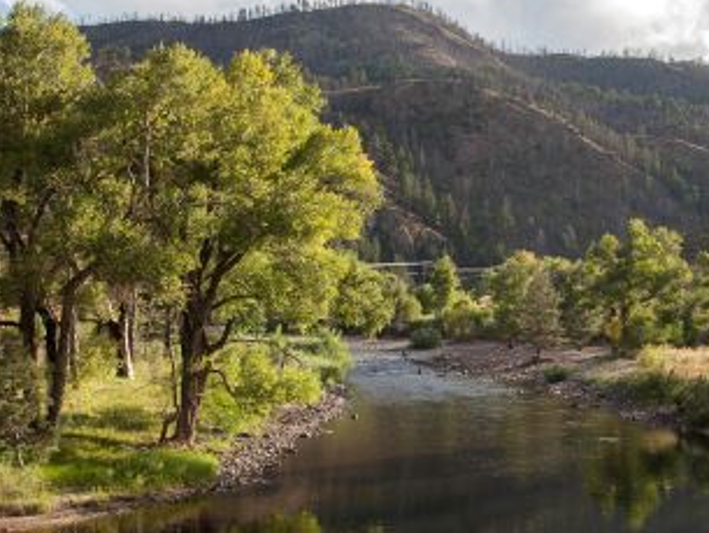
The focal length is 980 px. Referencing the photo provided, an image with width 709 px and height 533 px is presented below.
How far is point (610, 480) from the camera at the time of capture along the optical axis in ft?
138

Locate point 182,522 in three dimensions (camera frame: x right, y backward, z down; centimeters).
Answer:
(-586, -3403, 877)

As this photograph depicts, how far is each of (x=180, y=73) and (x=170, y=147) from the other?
3.33m

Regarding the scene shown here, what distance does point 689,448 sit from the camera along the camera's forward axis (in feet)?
167

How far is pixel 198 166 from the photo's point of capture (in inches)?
1598

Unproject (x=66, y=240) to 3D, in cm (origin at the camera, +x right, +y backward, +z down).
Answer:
(-1025, -3612, -90)

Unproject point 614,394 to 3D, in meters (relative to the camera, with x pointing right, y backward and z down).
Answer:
(19.22, -71.20, 9.44)

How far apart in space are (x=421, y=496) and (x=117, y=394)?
769 inches

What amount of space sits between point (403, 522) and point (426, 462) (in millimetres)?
11714

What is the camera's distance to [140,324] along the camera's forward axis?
2694 inches

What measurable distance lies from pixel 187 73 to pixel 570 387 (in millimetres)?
50151

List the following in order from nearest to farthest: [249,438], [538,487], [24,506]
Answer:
[24,506] < [538,487] < [249,438]

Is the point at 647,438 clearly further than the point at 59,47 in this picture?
Yes

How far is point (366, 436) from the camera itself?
177 ft

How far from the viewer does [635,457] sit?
47780 millimetres

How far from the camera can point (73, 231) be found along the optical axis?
3592 cm

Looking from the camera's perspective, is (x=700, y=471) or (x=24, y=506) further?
(x=700, y=471)

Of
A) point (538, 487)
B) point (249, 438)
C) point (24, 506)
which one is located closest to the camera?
point (24, 506)

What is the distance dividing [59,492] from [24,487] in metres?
1.56

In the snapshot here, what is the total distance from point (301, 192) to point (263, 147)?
266 cm

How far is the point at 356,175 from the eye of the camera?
41786 mm

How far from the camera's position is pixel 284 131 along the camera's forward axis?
1594 inches
